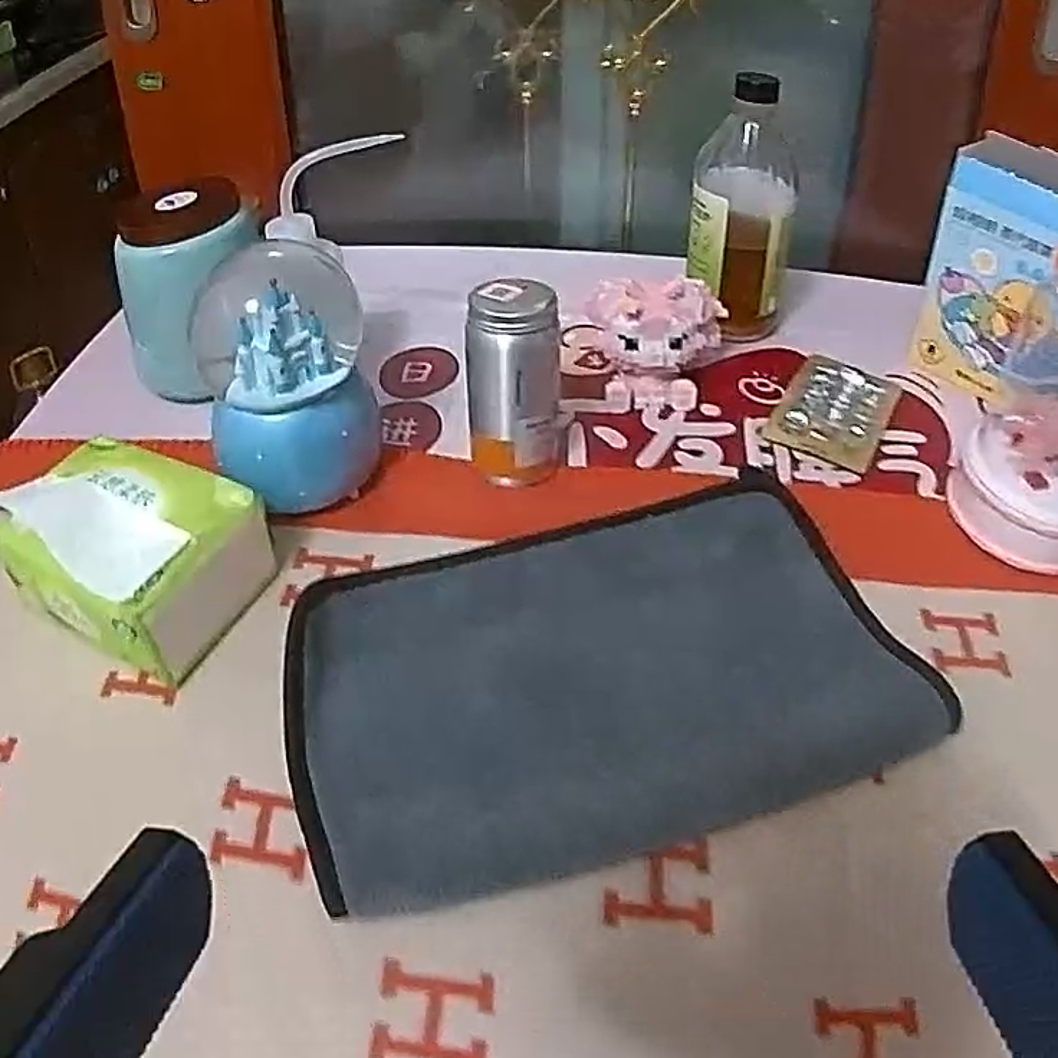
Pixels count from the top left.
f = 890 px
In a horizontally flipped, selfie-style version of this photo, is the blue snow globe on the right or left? Right
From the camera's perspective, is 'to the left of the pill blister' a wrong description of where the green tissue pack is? No
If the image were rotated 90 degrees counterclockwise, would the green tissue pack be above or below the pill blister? Below
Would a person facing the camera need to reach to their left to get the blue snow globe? No
